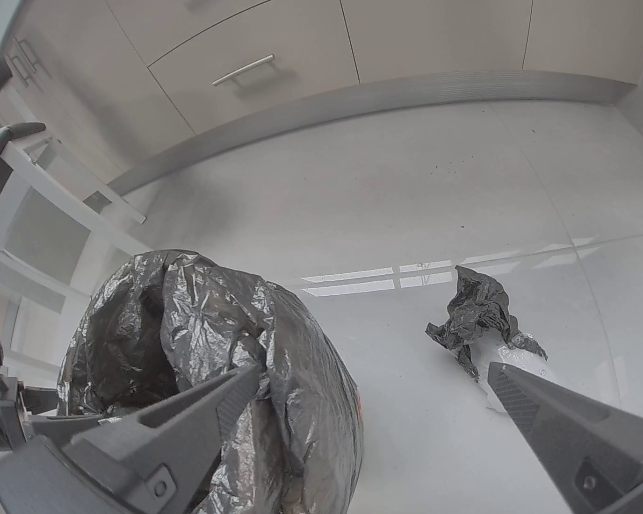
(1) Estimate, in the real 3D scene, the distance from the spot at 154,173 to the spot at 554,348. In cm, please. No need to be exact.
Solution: 119 cm
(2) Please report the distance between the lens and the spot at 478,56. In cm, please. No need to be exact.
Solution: 34 cm
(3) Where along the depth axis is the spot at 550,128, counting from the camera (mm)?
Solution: 367 mm
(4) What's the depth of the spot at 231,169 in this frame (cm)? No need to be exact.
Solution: 65 cm
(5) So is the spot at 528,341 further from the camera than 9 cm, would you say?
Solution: yes
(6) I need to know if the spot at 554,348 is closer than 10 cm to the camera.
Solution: no
